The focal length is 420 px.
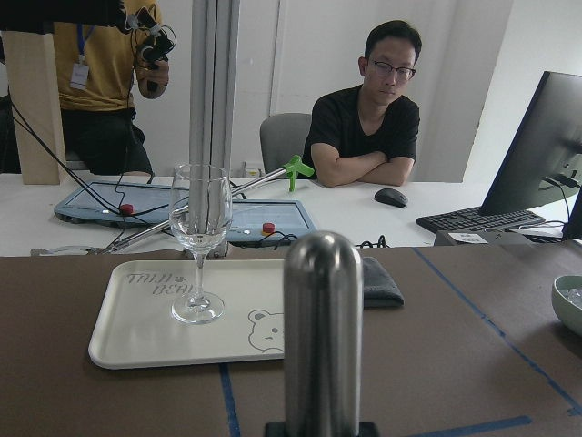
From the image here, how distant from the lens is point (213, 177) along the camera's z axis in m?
0.520

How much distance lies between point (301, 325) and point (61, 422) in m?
0.396

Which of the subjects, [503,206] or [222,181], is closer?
[222,181]

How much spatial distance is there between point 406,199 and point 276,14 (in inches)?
60.04

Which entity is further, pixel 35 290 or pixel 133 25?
pixel 133 25

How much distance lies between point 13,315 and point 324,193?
97.2cm

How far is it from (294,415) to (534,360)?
1.851 feet

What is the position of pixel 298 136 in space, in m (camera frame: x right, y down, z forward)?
(0.032, -0.372, 1.857)

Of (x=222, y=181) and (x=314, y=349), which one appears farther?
(x=222, y=181)

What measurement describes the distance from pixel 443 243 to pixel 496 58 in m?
1.513

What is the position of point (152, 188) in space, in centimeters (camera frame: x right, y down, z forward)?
(-38.4, -8.9, 116.9)

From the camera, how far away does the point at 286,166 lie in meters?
1.273

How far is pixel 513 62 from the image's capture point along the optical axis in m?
2.097

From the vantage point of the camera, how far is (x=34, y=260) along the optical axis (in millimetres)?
639

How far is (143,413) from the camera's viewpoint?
416mm

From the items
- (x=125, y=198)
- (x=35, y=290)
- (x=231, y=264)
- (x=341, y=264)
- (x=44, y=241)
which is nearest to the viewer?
(x=341, y=264)

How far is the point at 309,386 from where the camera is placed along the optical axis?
4.26 inches

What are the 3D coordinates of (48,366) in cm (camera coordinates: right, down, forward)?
(-26.3, 15.7, 45.6)

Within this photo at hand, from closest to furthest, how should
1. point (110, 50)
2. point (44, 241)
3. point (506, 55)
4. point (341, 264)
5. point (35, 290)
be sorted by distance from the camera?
point (341, 264) < point (35, 290) < point (44, 241) < point (110, 50) < point (506, 55)

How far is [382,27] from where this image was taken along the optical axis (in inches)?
54.64

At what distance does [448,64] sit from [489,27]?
0.285 metres

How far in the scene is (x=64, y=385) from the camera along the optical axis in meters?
0.435

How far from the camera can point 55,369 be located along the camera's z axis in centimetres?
45.3
